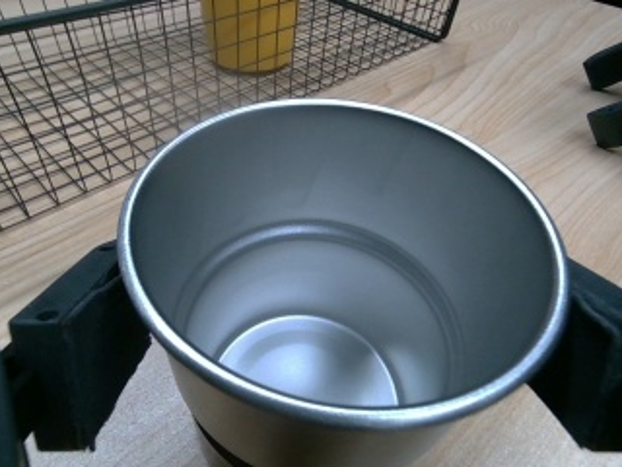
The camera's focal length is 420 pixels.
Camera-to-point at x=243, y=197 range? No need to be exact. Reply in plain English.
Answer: The estimated depth of the point at x=243, y=197 from the camera is 0.10 m.
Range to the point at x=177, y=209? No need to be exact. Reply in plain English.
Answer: From where the picture was taken, the point at x=177, y=209 is about 0.08 m away.
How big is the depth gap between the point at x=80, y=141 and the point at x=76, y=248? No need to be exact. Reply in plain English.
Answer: The point at x=80, y=141 sits deeper in the scene than the point at x=76, y=248, by 0.05 m.
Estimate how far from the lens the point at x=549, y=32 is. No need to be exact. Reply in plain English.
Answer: As far as I can tell, the point at x=549, y=32 is 0.39 m from the camera.
